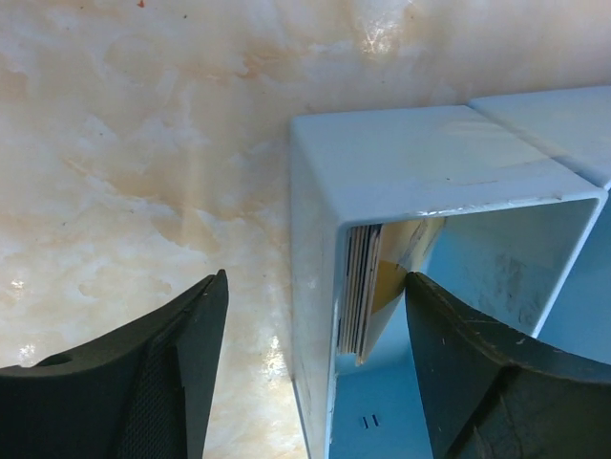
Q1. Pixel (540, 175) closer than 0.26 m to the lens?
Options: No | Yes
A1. Yes

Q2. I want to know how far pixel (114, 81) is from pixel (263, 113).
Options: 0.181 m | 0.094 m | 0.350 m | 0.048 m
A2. 0.048 m

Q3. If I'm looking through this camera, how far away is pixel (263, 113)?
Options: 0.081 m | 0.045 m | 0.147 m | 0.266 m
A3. 0.147 m

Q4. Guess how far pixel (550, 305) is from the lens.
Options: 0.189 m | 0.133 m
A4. 0.133 m

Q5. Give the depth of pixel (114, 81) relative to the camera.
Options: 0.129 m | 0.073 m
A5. 0.129 m

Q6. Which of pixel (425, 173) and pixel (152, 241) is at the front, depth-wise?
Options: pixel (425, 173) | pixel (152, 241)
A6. pixel (425, 173)

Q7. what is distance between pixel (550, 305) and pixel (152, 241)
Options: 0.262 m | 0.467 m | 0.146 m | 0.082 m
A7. 0.146 m

